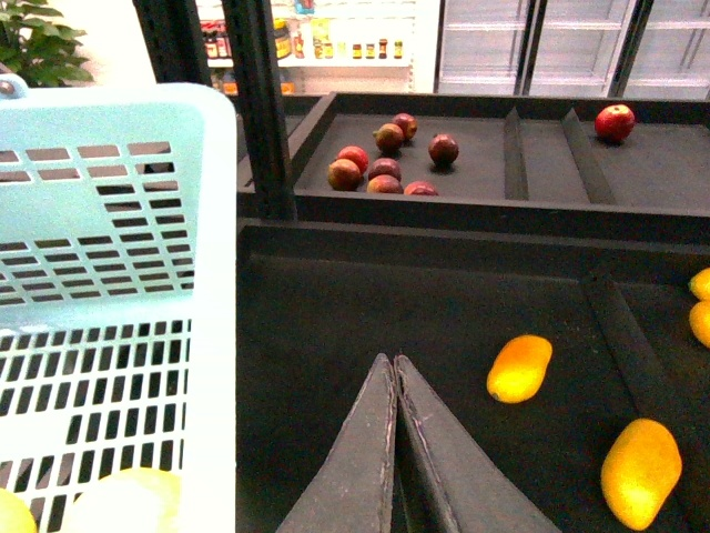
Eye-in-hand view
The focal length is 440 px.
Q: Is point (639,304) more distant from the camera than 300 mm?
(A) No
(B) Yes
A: (B)
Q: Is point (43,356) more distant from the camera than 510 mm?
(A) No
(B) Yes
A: (A)
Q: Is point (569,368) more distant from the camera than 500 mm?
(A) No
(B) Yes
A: (B)
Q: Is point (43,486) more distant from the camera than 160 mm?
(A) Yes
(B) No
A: (A)
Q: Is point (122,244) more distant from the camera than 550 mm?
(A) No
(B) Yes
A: (A)
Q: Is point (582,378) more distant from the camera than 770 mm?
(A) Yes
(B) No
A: (B)
